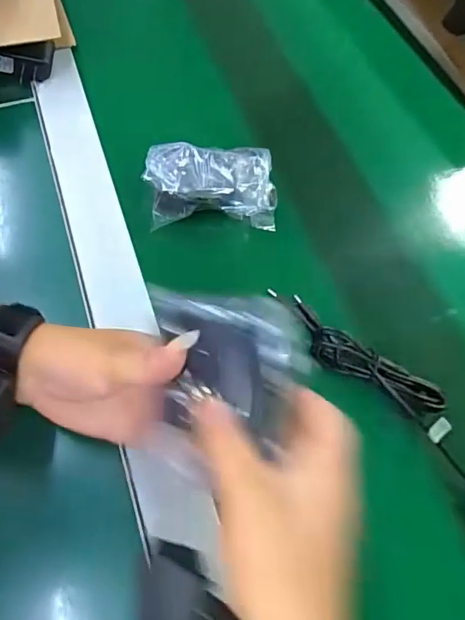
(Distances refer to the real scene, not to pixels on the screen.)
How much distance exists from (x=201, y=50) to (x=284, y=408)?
2.100ft

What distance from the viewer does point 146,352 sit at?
0.901ft

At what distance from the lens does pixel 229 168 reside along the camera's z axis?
440 mm

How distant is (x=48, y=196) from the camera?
0.495 m

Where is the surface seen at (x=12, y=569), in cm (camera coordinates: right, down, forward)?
(-22.5, 24.9, 51.2)

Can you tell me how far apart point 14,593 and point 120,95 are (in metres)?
0.715

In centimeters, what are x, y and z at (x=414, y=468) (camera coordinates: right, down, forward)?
(12.7, 10.9, 45.5)

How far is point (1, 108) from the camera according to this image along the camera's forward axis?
17.55 inches

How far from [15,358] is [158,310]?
0.093m

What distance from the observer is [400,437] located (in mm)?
461

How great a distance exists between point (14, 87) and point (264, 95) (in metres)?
0.450

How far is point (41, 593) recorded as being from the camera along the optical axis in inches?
19.91

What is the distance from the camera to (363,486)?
46.7 cm

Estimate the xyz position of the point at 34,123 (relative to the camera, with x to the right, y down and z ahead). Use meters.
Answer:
(-0.207, -0.197, 0.461)

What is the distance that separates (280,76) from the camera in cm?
75.5

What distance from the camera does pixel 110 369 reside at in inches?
10.89

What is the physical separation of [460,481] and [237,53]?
0.610m
